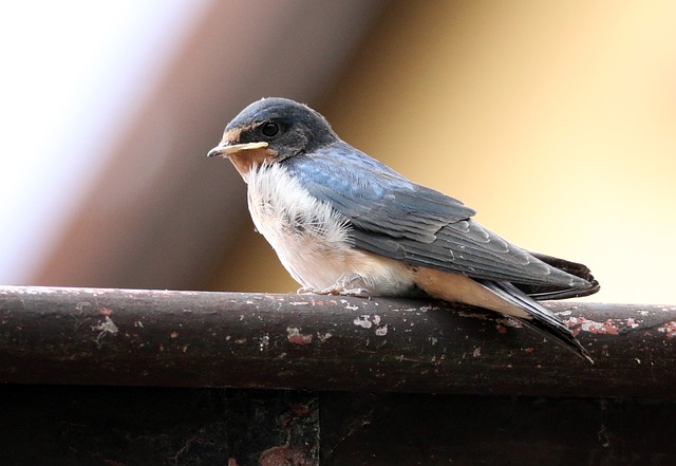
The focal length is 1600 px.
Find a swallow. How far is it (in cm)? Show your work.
Location: (382, 225)
Edge pixels: (218, 146), (592, 361)
Size in the image = √((592 - 218)² + (361 - 146)²) = 431 px
Real size ≈ 13.2 cm
Distance = focal length · real size / size in the image = 1600 · 13.2 / 431 = 49.0 cm
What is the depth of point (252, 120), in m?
0.540
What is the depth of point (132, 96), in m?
0.557
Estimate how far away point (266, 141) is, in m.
0.544
